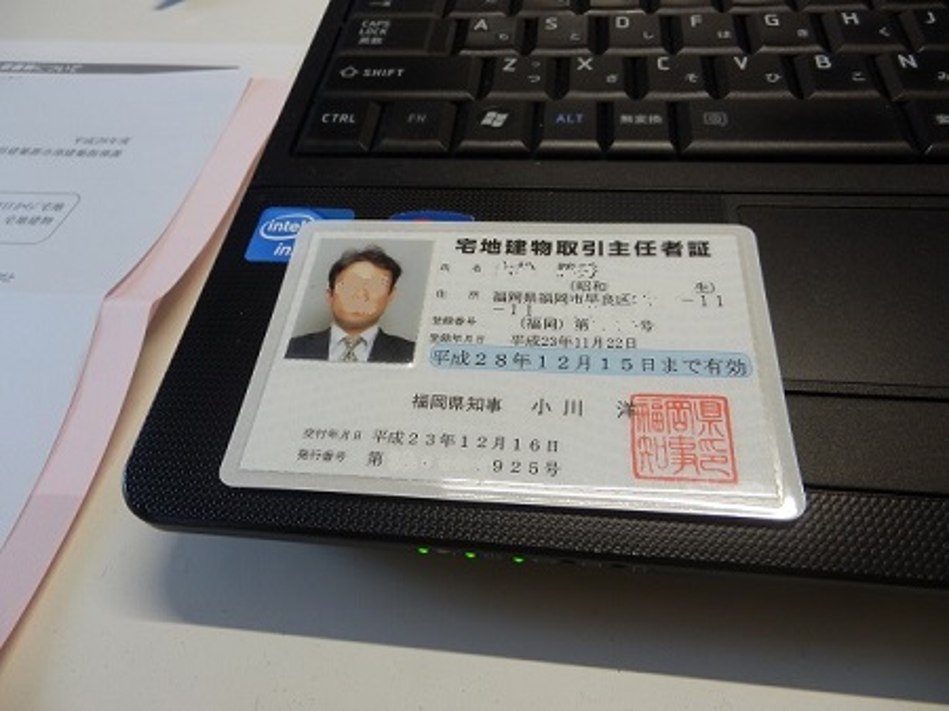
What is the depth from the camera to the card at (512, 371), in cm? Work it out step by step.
Opposite edges: (225, 447), (803, 483)
True size across the line of sight ≈ 10.6 cm
Size in the image = sqrt((803 - 225)^2 + (483 - 447)^2) = 579 px
Focal length ≈ 660 px
Depth = focal length * true size / size in the image = 660 * 10.6 / 579 = 12.1 cm
